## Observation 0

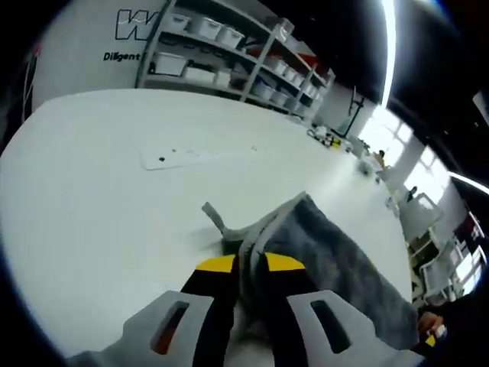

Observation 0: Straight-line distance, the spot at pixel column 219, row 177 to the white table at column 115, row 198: 15.9 cm.
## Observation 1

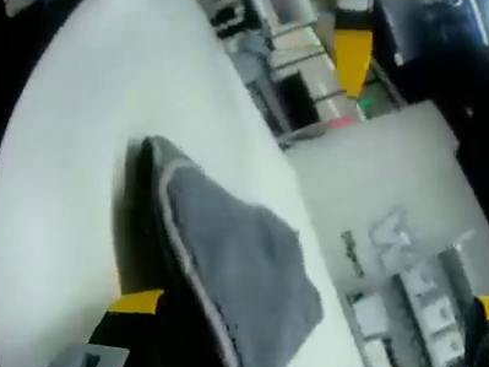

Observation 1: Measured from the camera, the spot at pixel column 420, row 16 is 48.9 cm away.
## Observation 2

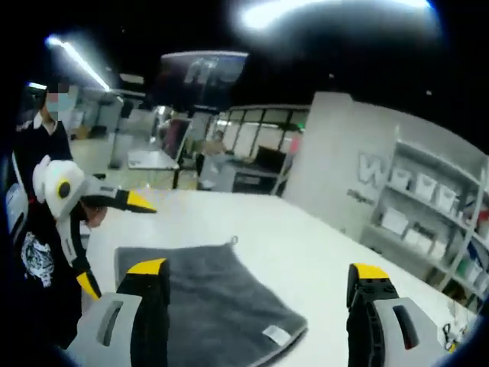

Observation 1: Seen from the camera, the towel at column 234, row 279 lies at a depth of 18.4 cm.
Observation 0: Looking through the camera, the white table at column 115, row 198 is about 14.1 cm away.
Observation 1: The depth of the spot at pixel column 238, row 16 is 274.8 cm.
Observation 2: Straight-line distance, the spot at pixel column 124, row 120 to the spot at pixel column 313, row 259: 480.4 cm.
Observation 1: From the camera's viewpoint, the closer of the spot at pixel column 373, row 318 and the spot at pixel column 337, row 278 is the spot at pixel column 373, row 318.
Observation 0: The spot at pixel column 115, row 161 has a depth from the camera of 18.1 cm.
